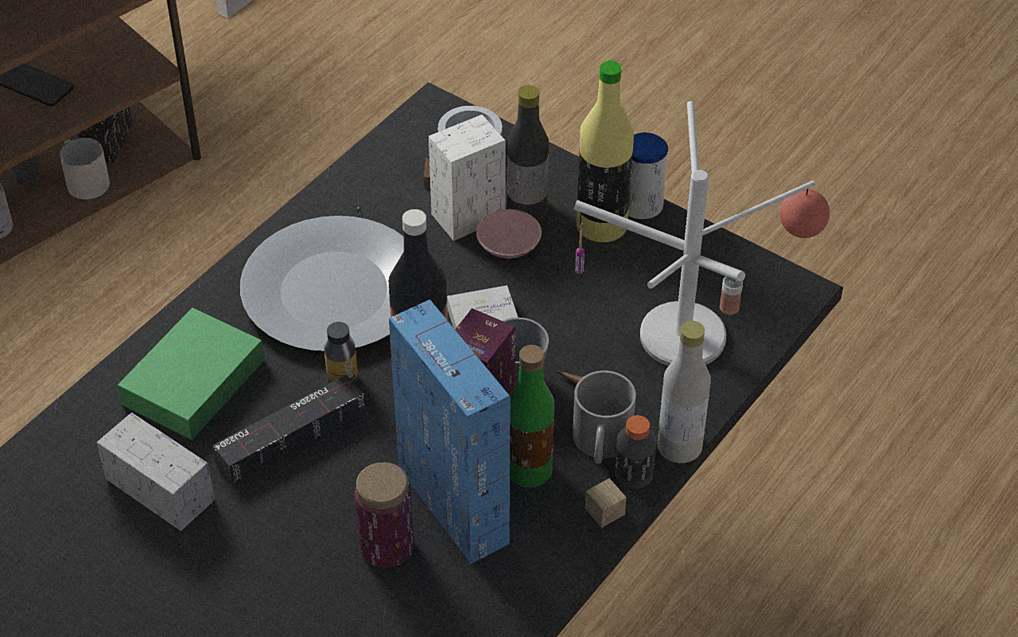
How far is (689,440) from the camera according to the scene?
8.018ft

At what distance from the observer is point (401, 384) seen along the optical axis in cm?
231.5

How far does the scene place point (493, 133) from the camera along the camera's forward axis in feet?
8.787

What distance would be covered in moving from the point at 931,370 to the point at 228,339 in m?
1.551

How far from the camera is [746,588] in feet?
10.576

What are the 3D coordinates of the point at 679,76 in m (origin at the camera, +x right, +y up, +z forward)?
(0.378, 0.536, 4.136)

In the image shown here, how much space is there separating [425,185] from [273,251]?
26.1 centimetres

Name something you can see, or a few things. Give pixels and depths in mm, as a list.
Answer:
- ball (805, 213): 2479 mm
- box (156, 470): 2367 mm

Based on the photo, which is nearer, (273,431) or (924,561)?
(273,431)

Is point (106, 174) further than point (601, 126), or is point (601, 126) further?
point (106, 174)

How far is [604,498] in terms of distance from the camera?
7.844ft

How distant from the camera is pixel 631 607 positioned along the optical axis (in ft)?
10.484

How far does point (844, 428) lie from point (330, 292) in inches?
47.28

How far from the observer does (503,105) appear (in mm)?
4068

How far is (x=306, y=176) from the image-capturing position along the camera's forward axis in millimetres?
3915

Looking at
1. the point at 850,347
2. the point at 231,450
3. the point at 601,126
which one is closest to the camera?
the point at 231,450

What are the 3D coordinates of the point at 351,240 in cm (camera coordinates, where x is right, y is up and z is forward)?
(-23.0, 11.4, 274.0)

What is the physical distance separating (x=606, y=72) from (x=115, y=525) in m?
0.889
